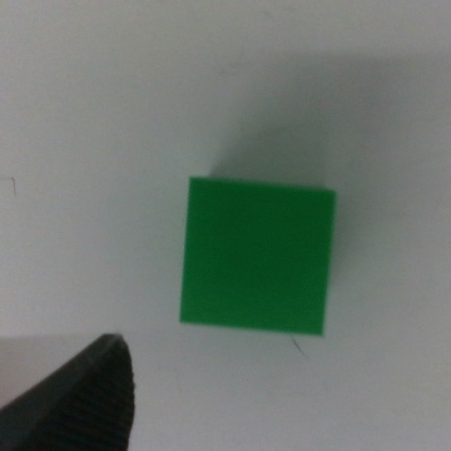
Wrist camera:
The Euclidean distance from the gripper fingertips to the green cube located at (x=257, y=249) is 72 mm.
